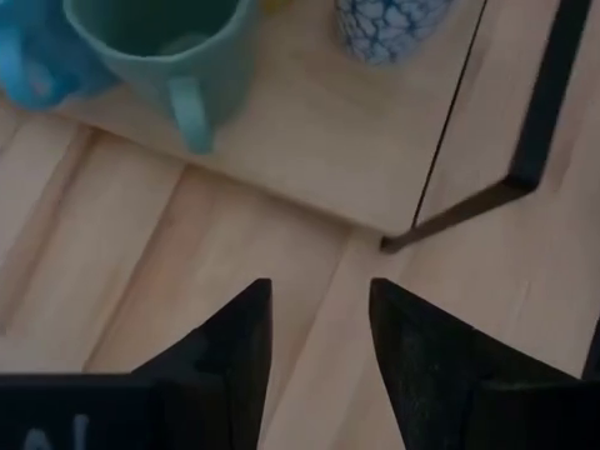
<question>Guess how far the spot at 254,136 is from the lens. In cm, please.</question>
<answer>27.3 cm</answer>
<question>Checking: how far is the spot at 536,290 from my camera right now, in cm?</question>
<answer>31.3 cm</answer>
<question>Please tell me the depth of the spot at 326,316 as seen from the camera. In cm, please.</question>
<answer>30.1 cm</answer>
<question>Now find how far the spot at 326,316 is from the spot at 254,136. In cm, please.</question>
<answer>14.0 cm</answer>
